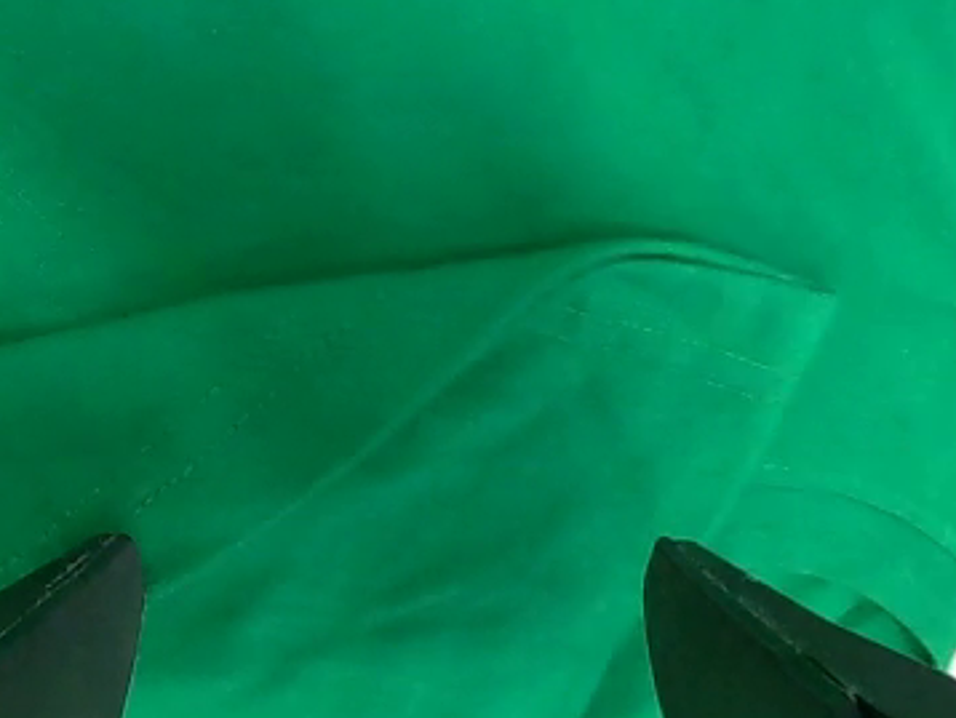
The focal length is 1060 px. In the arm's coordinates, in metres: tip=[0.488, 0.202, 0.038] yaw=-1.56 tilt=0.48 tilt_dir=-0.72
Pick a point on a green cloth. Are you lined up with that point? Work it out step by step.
Green cloth: pixel (401, 198)
Where the gripper would land: (334, 458)
Offset right in the image ≈ 0.012 m
Offset up in the image ≈ 0.042 m
Image right, in the arm's axes = (cos(yaw), sin(yaw)) = (cos(-1.56), sin(-1.56)) = (0.011, -1.000)
Image up, in the arm's axes = (-sin(yaw), cos(yaw)) = (1.000, 0.011)
Move = offset right × image right + offset up × image up = 0.012 × (0.011, -1.000) + 0.042 × (1.000, 0.011) = (0.042, -0.012) m
Goal = tip + move = (0.488, 0.202) + (0.042, -0.012) = (0.530, 0.190) m
Distance to move = √(0.042² + (-0.012)²) = 0.044 m
Lined up (within 0.02 m)? 0.044 ≥ 0.02, so no
